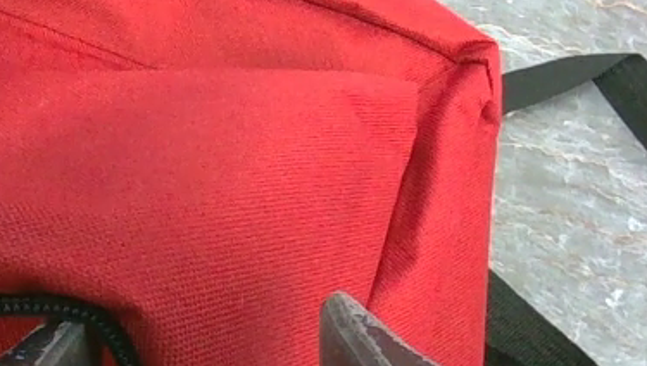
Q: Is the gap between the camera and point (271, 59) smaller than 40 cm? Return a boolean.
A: True
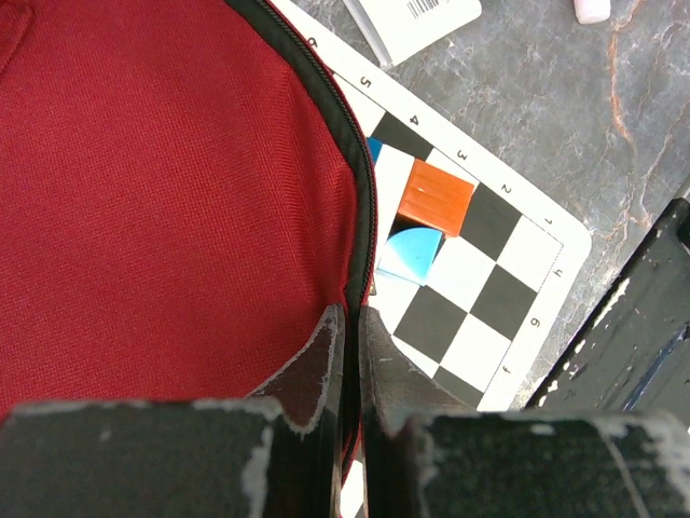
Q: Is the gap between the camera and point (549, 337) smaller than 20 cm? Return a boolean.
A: False
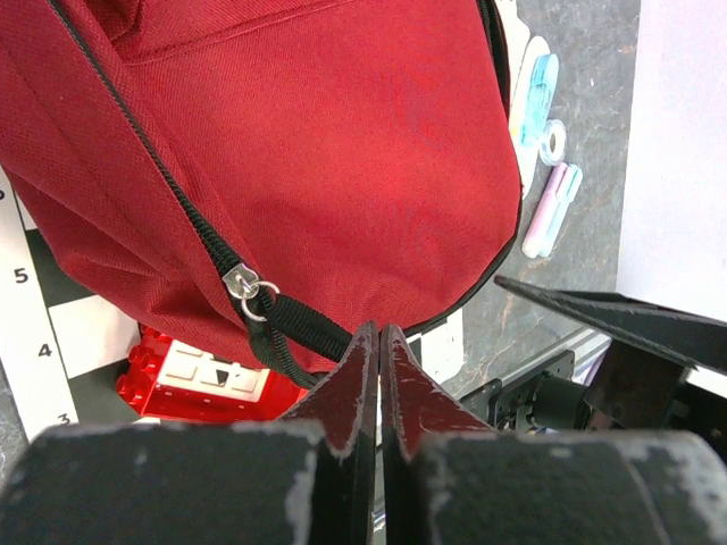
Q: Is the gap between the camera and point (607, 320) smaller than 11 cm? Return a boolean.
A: False
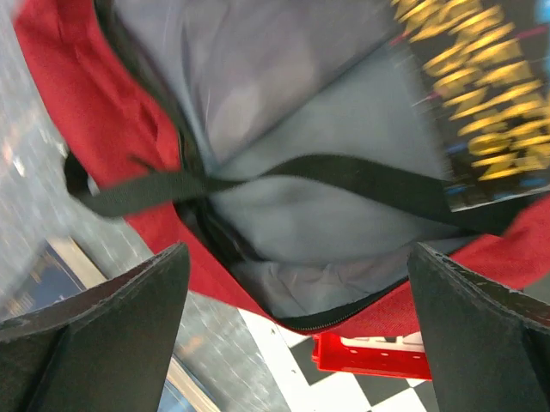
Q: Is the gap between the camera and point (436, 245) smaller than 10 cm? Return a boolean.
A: False
